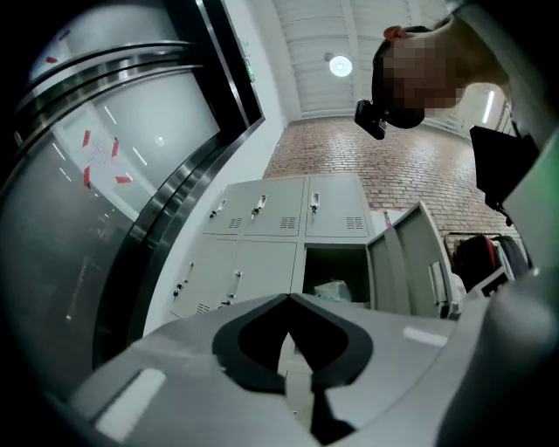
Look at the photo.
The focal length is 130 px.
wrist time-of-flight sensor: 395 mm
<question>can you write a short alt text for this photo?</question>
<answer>a fisheye view from a gripper in a room with grey metal furniture, a brick wall and a person whose face is blurred.</answer>
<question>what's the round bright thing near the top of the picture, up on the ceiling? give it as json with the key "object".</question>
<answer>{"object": "ceiling light"}</answer>
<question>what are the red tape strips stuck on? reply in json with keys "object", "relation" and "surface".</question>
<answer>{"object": "red tape strips", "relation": "on", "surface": "glass panel"}</answer>
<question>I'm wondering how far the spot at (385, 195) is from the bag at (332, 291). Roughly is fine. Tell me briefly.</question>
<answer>Measured in 3D, the distance from the bag at (332, 291) to the spot at (385, 195) is 1085 mm.</answer>
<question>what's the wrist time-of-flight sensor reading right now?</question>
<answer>the wrist time-of-flight sensor reads 395 mm.</answer>
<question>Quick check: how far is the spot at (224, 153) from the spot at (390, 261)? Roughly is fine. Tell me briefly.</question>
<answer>Measured in 3D, the distance from the spot at (224, 153) to the spot at (390, 261) is 1149 mm.</answer>
